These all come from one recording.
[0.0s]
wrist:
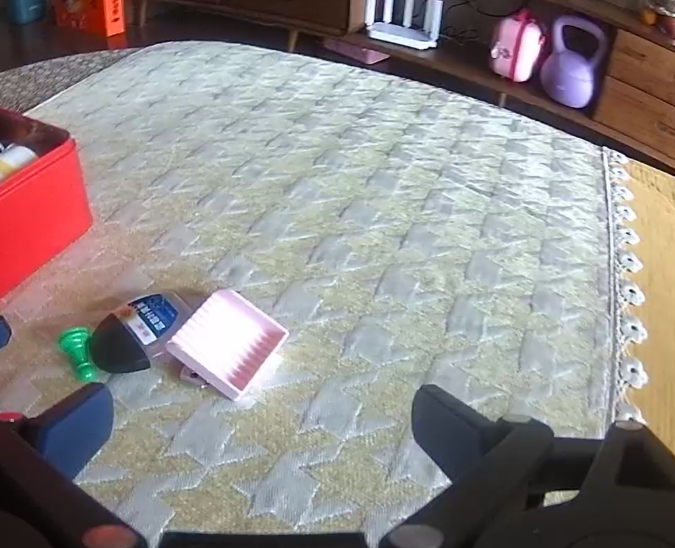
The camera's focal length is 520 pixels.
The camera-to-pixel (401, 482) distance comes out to 20.2 cm.
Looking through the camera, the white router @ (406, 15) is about 161.7 cm away.
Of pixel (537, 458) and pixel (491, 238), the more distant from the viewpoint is pixel (491, 238).
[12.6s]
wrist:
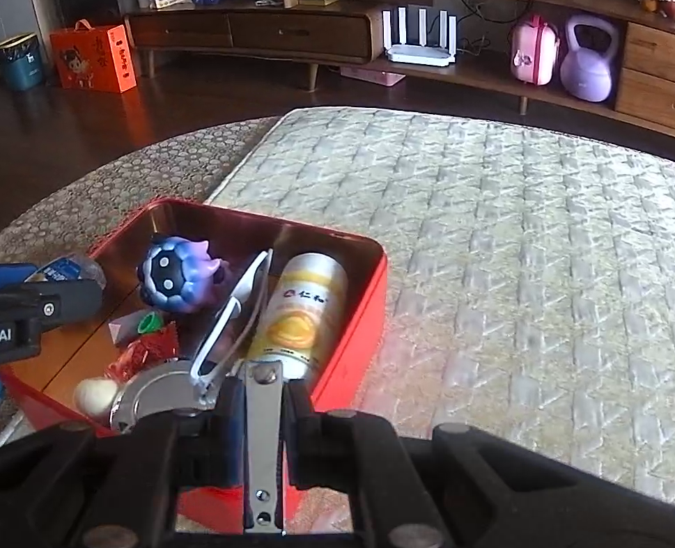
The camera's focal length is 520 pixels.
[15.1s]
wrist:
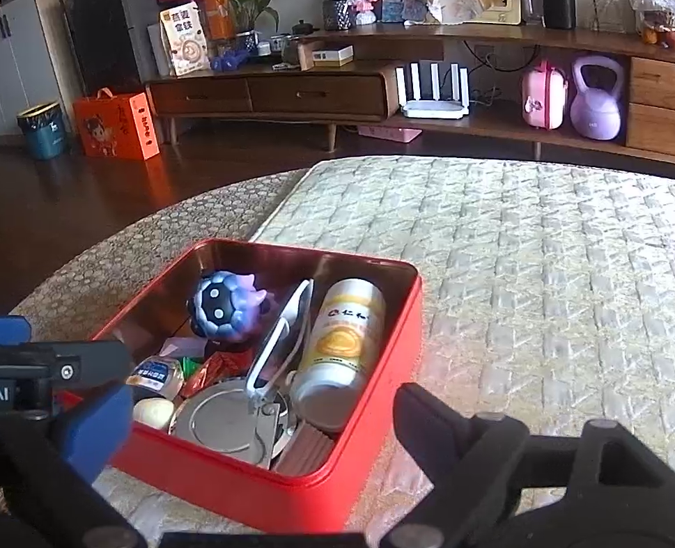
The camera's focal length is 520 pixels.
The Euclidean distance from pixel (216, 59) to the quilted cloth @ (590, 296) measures 198.8 cm.
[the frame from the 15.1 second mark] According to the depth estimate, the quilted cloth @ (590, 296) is 39.2 cm from the camera.
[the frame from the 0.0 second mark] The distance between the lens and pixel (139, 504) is 17.9 cm.
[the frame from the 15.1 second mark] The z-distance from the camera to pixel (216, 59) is 201.2 cm.
